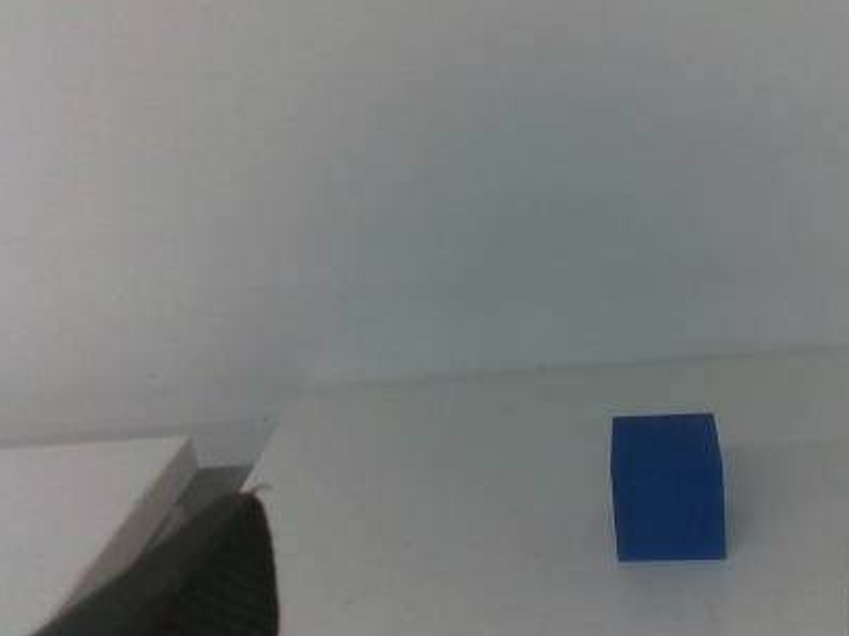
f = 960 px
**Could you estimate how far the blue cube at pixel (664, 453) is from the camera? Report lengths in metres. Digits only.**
0.438

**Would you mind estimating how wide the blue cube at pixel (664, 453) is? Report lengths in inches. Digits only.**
1.9

